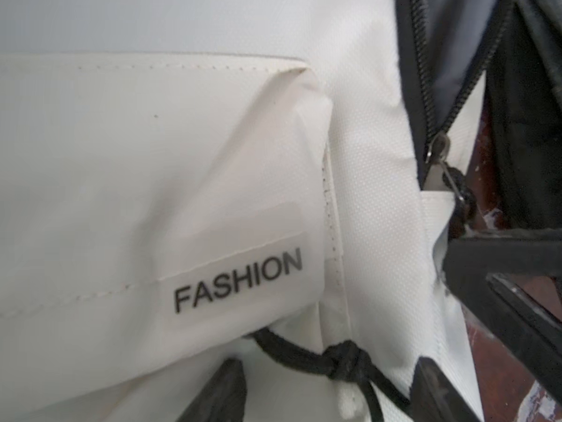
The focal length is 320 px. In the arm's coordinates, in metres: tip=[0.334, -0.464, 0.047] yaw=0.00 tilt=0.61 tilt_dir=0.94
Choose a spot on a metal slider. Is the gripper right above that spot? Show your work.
Metal slider: at (441, 149)
Going straight down, the gripper lands at: (325, 369)
Offset right in the picture ≈ 0.040 m
Offset up in the picture ≈ 0.065 m
Picture right, in the arm's axes = (cos(yaw), sin(yaw)) = (cos(0.00), sin(0.00)) = (1.000, 0.000)
Picture up, in the arm's axes = (-sin(yaw), cos(yaw)) = (0.000, 1.000)
Move = offset right × picture right + offset up × picture up = 0.040 × (1.000, 0.000) + 0.065 × (0.000, 1.000) = (0.040, 0.065) m
New position = tip + move = (0.334, -0.464) + (0.040, 0.065) = (0.374, -0.399) m
Length of the move = √(0.040² + 0.065²) = 0.076 m
Lined up (within 0.02 m)? 0.076 ≥ 0.02, so no
